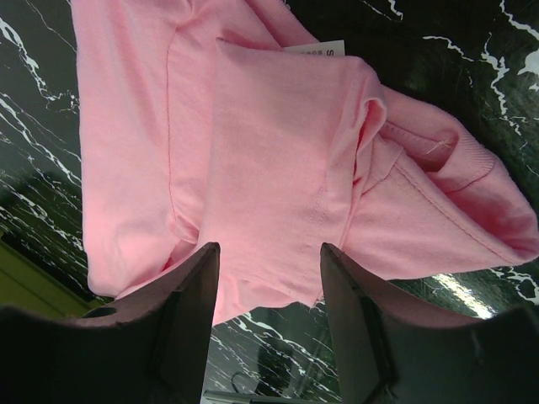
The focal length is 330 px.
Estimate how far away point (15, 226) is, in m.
0.63
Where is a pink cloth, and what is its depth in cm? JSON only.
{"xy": [249, 146], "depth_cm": 17.8}
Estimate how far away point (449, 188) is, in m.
0.14
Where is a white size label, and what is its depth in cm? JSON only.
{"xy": [333, 48], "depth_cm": 13.5}
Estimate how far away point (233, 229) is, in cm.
23.8
